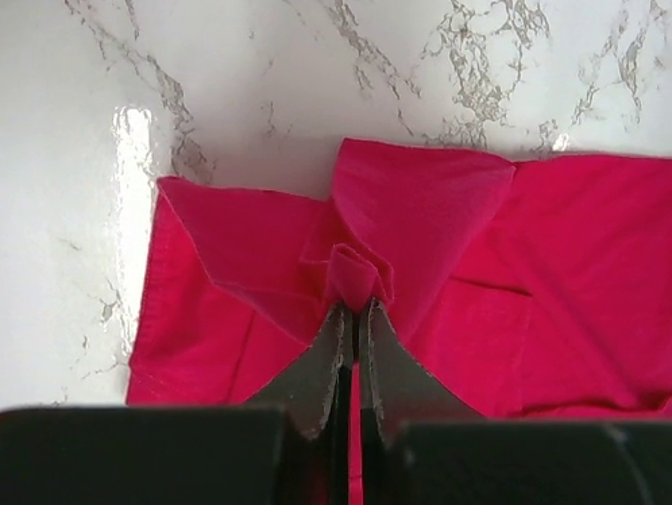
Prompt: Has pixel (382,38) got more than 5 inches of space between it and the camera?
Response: yes

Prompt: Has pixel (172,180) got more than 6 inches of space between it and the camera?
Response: yes

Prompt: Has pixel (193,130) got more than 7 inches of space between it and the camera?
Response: yes

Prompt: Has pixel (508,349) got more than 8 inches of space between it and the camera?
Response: yes

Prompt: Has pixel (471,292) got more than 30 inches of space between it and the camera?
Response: no

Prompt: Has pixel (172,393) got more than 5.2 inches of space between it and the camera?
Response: yes

